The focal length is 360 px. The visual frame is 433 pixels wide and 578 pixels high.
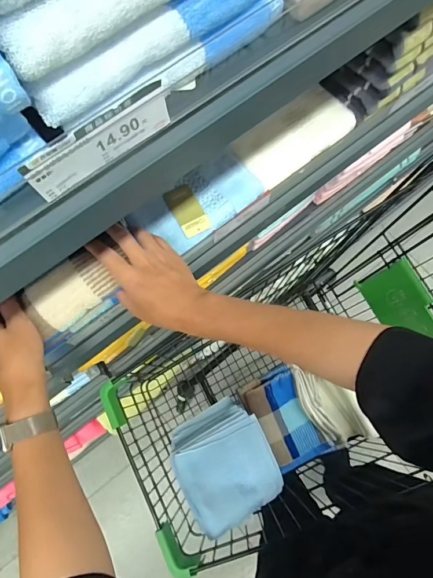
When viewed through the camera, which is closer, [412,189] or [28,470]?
[28,470]

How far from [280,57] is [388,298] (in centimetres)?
71.3

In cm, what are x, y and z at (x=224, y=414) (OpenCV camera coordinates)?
(1.9, 30.7, 87.4)

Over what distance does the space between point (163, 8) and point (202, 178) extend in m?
0.314

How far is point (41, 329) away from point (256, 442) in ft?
1.750

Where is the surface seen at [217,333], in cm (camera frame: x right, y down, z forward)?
(0.1, 4.7, 37.6)

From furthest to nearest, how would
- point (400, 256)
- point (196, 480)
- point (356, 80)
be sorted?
point (400, 256) > point (196, 480) > point (356, 80)

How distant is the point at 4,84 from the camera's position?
0.175 meters

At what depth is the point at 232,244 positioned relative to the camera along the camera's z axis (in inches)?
21.37

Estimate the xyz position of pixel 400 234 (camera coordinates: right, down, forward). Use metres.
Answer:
(0.396, -0.118, 0.769)

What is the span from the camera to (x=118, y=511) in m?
1.326

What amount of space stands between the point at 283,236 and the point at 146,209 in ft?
1.447

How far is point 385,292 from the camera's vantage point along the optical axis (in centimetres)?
84.7

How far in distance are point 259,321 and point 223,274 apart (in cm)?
41.1

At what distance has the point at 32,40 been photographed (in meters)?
0.172

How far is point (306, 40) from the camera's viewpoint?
0.858ft

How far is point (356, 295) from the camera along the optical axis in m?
0.961

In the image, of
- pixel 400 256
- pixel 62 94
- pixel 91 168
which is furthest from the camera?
pixel 400 256

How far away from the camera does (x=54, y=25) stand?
173 millimetres

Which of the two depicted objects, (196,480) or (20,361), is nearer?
(20,361)

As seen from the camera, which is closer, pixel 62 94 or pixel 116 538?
pixel 62 94

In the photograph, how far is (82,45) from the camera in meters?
0.185

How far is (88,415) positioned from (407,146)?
1.174 metres
